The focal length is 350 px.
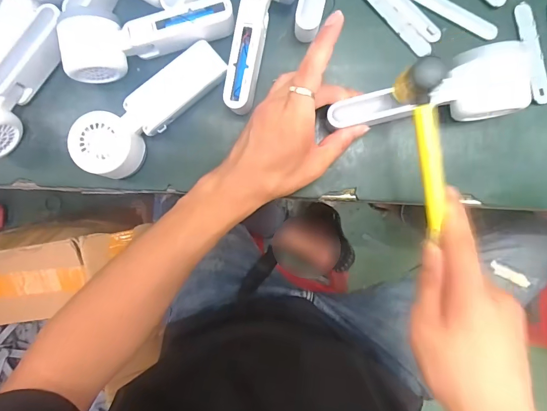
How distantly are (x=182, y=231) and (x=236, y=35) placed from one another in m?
0.183

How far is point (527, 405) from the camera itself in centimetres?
25.4

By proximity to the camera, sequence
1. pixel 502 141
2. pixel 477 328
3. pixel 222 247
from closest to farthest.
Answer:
pixel 477 328
pixel 502 141
pixel 222 247

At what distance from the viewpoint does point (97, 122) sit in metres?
0.312

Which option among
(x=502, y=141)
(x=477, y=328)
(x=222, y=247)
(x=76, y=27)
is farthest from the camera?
(x=222, y=247)

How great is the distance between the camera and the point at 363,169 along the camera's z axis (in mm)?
355

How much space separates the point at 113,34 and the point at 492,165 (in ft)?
1.248

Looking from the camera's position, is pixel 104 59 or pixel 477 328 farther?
pixel 104 59

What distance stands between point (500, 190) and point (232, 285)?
339 millimetres

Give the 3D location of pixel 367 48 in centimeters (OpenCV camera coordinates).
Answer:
(9.4, -16.0, 36.5)

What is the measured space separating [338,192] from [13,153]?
1.149 feet

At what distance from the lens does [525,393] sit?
10.00 inches

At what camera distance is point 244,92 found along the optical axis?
0.321 m

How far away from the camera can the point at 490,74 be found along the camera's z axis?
0.314 m

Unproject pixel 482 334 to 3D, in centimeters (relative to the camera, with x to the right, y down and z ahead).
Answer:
(13.9, 8.6, 25.1)

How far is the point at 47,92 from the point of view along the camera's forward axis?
14.18 inches

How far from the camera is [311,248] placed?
0.874 m

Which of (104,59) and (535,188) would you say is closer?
(104,59)

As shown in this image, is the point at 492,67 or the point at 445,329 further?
the point at 492,67

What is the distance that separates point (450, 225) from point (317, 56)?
16.2cm

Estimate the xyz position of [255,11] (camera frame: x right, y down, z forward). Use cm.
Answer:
(-1.7, -17.3, 31.2)

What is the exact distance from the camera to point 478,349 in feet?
0.824

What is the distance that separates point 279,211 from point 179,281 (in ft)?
1.618
